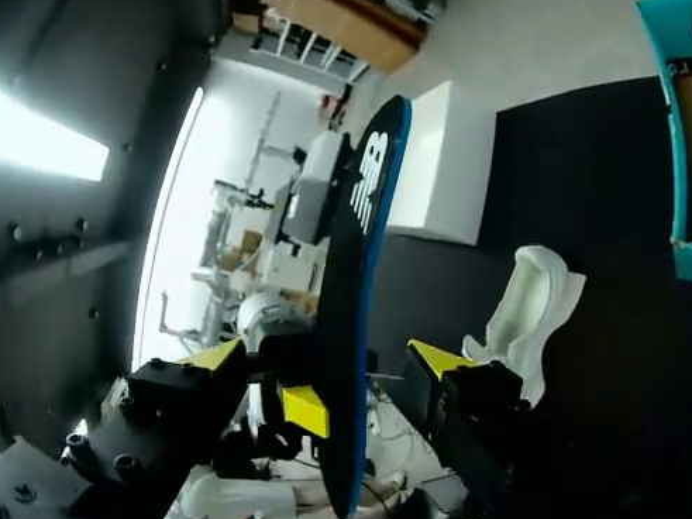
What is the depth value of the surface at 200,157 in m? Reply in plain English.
The surface at 200,157 sits about 4.31 m away.

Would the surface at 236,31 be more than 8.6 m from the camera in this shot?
nope

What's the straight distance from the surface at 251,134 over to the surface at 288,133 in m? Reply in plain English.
0.63 m

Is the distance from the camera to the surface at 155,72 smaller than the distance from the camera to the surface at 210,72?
yep

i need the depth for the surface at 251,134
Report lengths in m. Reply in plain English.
I'd say 4.49 m.

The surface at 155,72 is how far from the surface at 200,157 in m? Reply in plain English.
My estimate is 1.73 m.

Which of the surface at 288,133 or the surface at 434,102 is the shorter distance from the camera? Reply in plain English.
The nearer one is the surface at 434,102.

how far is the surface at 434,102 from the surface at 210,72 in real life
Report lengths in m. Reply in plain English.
Around 5.18 m, point to point.

